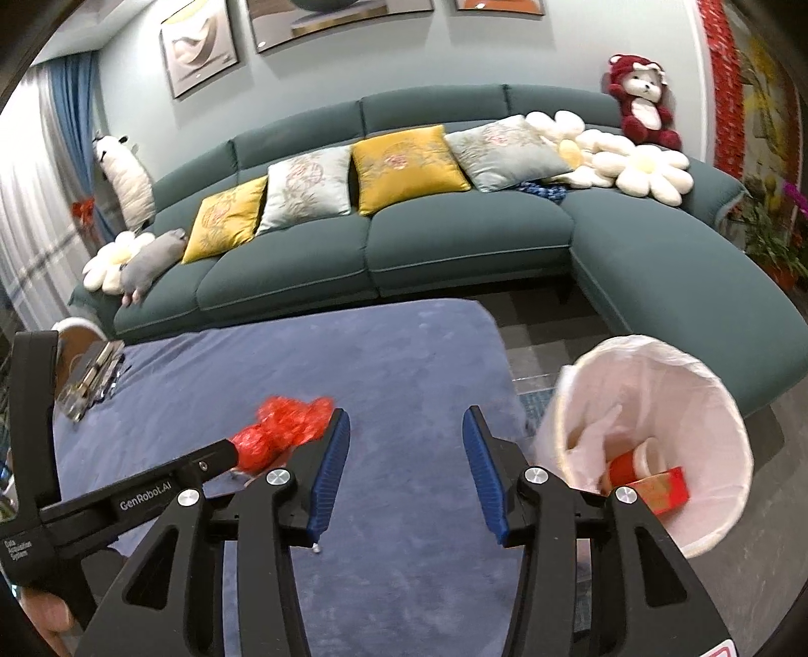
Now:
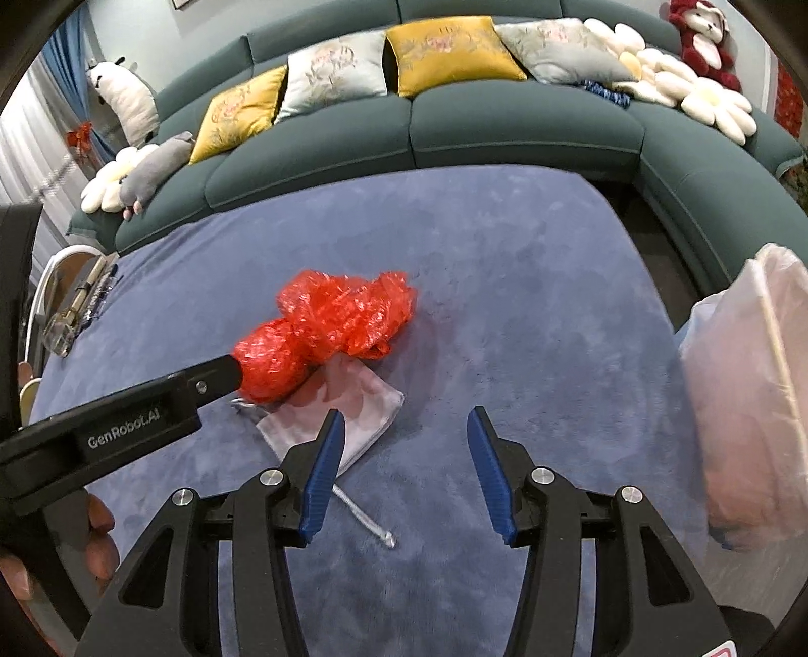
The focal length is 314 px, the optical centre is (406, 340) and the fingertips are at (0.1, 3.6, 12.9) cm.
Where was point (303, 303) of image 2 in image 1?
[271, 417]
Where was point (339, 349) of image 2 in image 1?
[290, 443]
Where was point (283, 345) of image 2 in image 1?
[260, 439]
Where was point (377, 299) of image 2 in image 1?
[312, 416]
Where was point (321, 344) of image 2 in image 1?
[281, 440]
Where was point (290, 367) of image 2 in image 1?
[264, 451]
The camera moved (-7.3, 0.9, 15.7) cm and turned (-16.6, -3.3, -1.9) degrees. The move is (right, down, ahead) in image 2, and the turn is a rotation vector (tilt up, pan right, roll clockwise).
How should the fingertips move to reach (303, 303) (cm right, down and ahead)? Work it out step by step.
In image 1: (271, 417)
Lens distortion: too large to triangulate
Estimated depth ≈ 19.5 cm
Right of the camera ≈ -6.6 cm
Down from the camera ≈ -2.4 cm
From the fingertips = (right, down, depth) - fingertips = (-6.6, -2.4, 19.5) - (0.1, 3.6, 12.9) = (-6.7, -6.0, 6.6) cm
If I closed now, would that point be between the fingertips? no
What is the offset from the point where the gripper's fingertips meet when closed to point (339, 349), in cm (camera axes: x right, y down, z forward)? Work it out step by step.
In image 1: (290, 443)
Lens distortion: too large to triangulate
Estimated depth ≈ 19.6 cm
Right of the camera = (x - centre x) * depth / focal length = (339 - 406) * 19.6 / 314 = -4.2 cm
Down from the camera = (y - centre y) * depth / focal length = (349 - 340) * 19.6 / 314 = 0.6 cm
From the fingertips = (right, down, depth) - fingertips = (-4.2, 0.6, 19.6) - (0.1, 3.6, 12.9) = (-4.3, -3.0, 6.7) cm
If I closed now, would that point be between the fingertips? no
